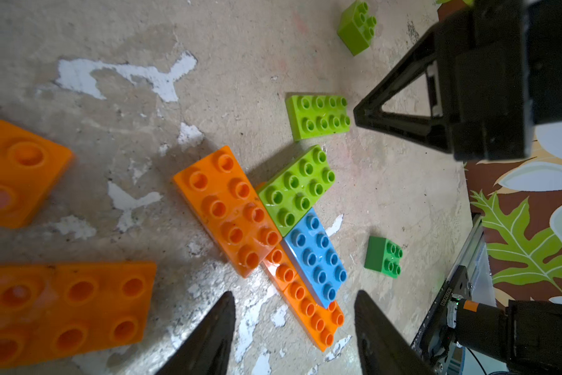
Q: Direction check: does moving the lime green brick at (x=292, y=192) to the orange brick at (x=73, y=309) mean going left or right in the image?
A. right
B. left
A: B.
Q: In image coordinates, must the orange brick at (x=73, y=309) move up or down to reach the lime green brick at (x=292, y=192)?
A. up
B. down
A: A.
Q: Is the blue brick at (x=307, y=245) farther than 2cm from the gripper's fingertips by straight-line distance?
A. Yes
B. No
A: A.
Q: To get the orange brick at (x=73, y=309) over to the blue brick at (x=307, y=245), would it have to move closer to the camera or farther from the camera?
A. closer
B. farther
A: B.
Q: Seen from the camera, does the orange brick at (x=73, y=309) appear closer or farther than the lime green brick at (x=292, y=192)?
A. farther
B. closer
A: B.
